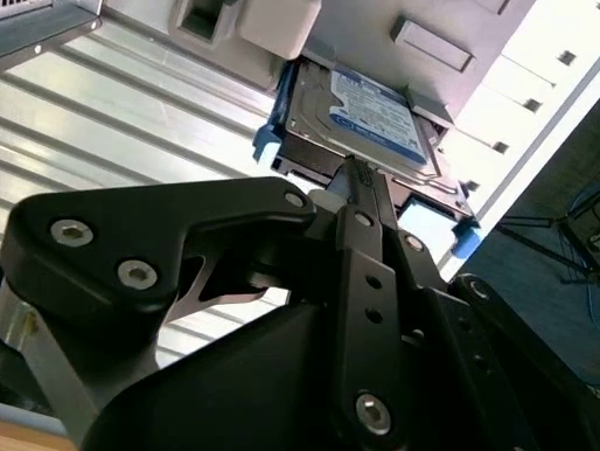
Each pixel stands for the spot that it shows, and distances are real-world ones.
**How far do you reckon the spot at pixel x=578, y=177 is from the spot at pixel x=390, y=177?**
Around 49.4 in.

**How much distance separates the camera from the spot at pixel x=390, y=177?**
The spot at pixel x=390, y=177 sits about 8.3 in away.

**Depth estimate for the spot at pixel x=144, y=194, please.**
Approximately 3.8 in.

**Tell me the distance from the viewpoint to the spot at pixel x=432, y=282.**
4.5 in, roughly.

